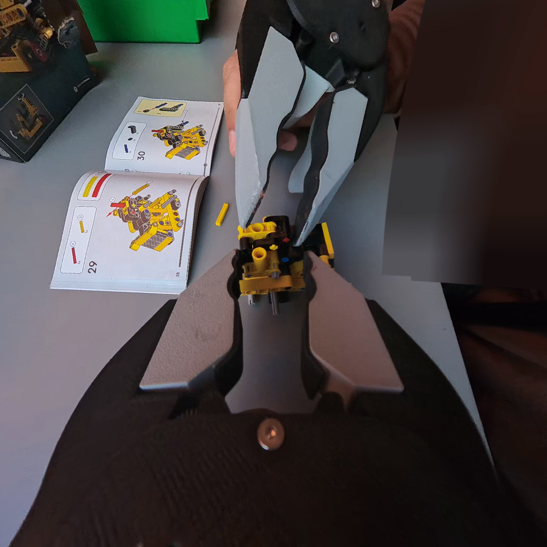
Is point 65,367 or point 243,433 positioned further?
point 65,367

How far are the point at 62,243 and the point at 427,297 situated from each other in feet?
0.938

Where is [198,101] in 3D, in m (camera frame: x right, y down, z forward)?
(-0.089, -0.205, 0.273)

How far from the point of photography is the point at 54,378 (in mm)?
146

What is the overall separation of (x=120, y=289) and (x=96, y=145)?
0.560 feet

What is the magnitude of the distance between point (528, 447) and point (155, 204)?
0.288 metres

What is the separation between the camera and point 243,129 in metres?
0.120

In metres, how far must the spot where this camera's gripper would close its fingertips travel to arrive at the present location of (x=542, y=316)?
0.189

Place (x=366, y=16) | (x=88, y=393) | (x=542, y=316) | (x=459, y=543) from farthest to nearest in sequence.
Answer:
(x=542, y=316), (x=366, y=16), (x=88, y=393), (x=459, y=543)

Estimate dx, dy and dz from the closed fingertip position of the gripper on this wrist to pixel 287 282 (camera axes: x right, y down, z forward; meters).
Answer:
(0.009, 0.020, -0.014)

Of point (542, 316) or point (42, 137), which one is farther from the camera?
point (42, 137)

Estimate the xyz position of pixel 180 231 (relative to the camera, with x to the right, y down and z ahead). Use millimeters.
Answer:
(-73, -33, 179)

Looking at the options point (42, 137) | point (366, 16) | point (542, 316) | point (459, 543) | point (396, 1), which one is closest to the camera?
point (459, 543)

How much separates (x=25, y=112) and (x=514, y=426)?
45.1 cm

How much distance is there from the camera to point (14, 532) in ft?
0.383

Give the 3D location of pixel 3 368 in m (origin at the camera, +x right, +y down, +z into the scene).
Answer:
(-0.174, 0.061, 0.147)

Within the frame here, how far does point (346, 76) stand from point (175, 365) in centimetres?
18.0

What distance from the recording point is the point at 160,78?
11.38 inches

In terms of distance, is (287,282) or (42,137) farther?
(42,137)

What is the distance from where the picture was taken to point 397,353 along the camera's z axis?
0.234 ft

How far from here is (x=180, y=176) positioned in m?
0.214

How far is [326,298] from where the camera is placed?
0.094 metres

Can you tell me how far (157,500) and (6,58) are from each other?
1.104 ft

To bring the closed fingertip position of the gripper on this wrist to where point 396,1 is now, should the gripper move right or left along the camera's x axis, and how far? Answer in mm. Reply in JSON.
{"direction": "right", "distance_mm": 193}

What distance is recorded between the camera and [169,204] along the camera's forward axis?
18.5 cm

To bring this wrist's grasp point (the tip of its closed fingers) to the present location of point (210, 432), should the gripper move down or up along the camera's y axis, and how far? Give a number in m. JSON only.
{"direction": "down", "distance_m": 0.050}

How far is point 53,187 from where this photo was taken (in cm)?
21.0
